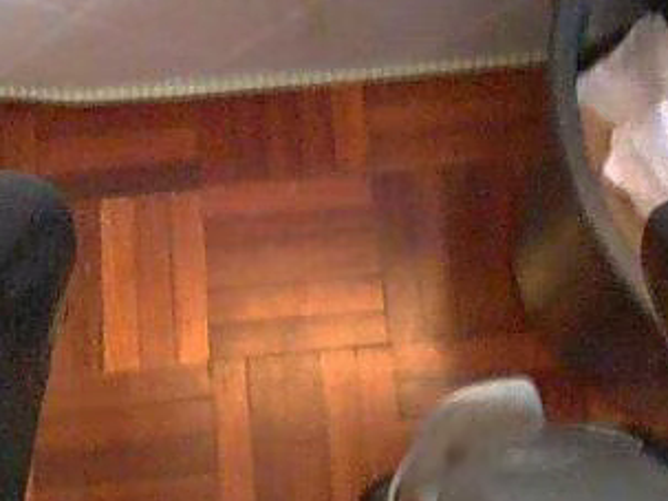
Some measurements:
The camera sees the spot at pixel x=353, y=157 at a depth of 64 centimeters.
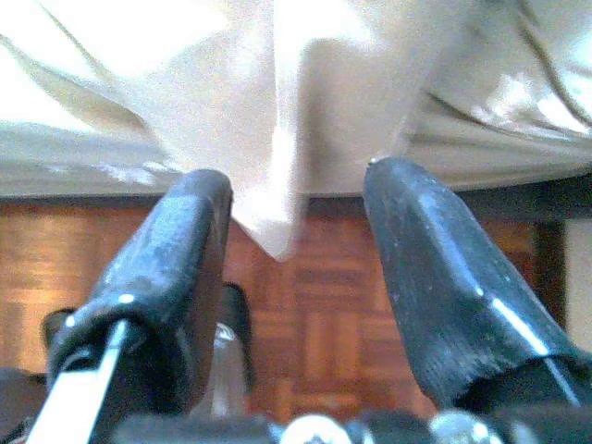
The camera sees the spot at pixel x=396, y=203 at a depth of 8 centimeters.
